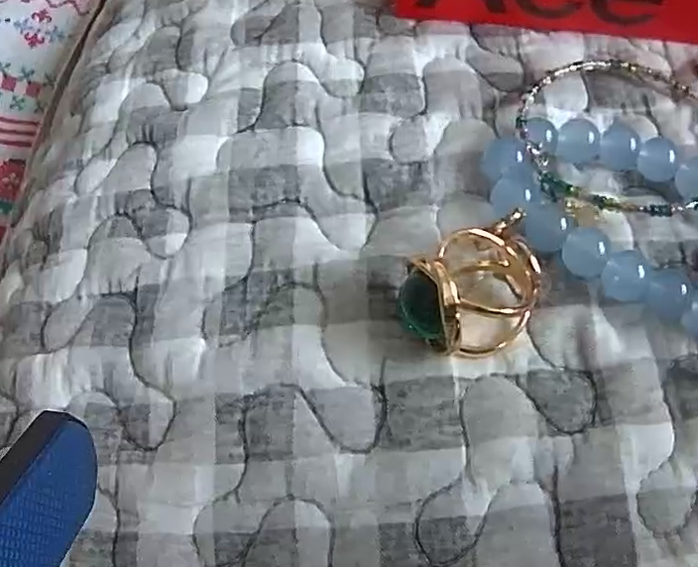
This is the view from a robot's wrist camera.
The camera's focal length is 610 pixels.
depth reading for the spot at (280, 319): 167 millimeters
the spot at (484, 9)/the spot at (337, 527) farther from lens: the spot at (484, 9)
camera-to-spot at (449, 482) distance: 146 millimeters
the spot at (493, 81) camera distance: 198 millimeters
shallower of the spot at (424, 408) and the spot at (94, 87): the spot at (424, 408)
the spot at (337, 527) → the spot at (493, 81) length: 127 millimeters
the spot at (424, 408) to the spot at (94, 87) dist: 149 millimeters
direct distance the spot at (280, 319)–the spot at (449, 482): 53 millimeters
